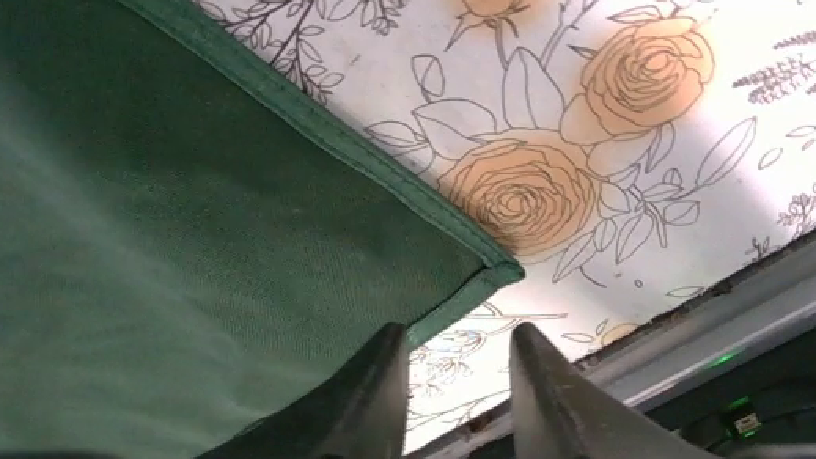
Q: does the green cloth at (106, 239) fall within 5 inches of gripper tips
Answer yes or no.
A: Yes.
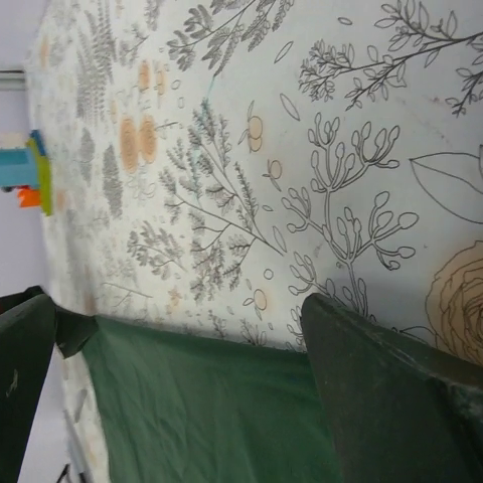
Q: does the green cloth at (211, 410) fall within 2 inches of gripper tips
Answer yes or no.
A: No.
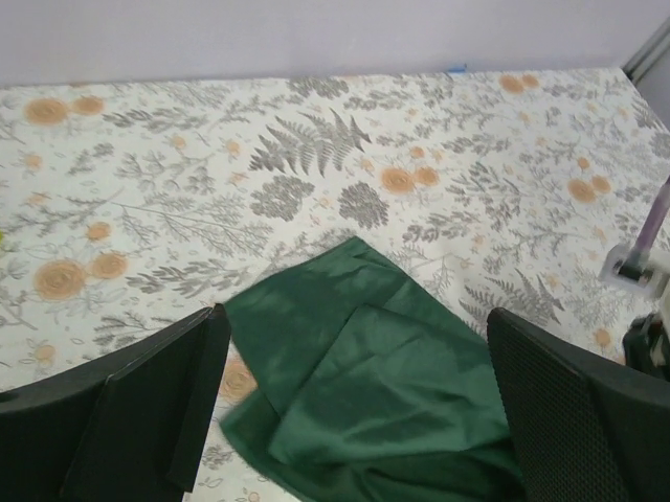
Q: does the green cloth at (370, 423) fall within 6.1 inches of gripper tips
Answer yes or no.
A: No.
